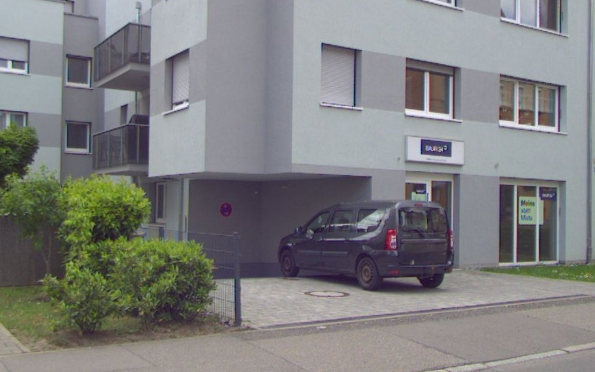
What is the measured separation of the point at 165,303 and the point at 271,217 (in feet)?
35.6

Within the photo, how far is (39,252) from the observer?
11.6 meters

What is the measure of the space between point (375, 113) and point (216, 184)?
551cm

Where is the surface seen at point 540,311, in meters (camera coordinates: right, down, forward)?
(3.62, 1.81, 9.86)

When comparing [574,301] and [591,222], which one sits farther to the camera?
[591,222]

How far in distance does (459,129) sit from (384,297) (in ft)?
24.5

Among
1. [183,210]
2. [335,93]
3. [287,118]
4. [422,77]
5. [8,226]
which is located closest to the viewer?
[8,226]

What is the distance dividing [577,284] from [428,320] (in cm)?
546

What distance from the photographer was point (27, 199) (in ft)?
31.4

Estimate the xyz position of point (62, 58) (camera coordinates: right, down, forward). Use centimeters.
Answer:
(-1014, -528, 2706)

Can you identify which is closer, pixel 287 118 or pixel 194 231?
pixel 287 118

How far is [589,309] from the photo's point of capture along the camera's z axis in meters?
10.1

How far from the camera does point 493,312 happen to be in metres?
9.53

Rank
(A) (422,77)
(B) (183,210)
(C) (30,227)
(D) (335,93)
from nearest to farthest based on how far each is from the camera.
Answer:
(C) (30,227), (D) (335,93), (A) (422,77), (B) (183,210)

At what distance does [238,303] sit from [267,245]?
899cm

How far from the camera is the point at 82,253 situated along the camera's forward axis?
890cm

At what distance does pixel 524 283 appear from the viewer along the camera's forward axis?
1273 cm

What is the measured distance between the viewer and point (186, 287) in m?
7.77

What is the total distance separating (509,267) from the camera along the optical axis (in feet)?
51.3

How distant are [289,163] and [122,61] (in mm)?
7156

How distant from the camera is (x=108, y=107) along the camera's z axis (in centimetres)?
2392

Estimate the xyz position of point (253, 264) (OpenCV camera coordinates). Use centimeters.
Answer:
(-132, 223, 1897)
